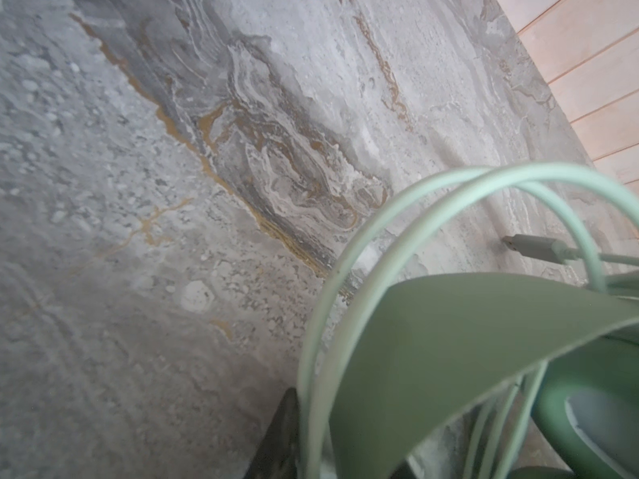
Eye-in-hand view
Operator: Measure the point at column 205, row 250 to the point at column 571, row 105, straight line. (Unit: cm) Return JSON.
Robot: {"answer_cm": 49.6}
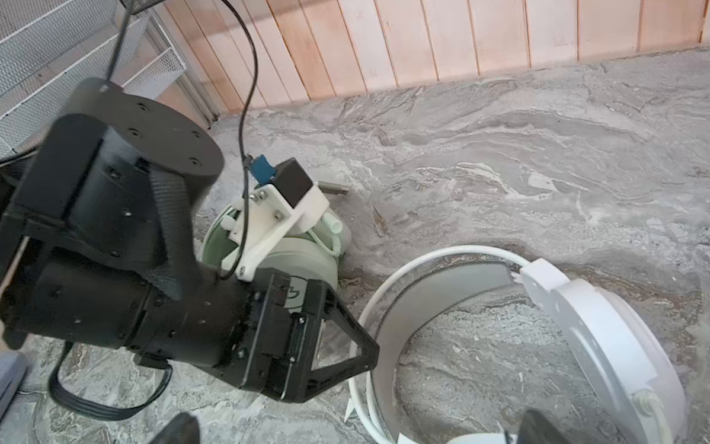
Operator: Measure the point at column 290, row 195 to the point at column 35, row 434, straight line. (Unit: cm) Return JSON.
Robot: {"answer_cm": 45.5}
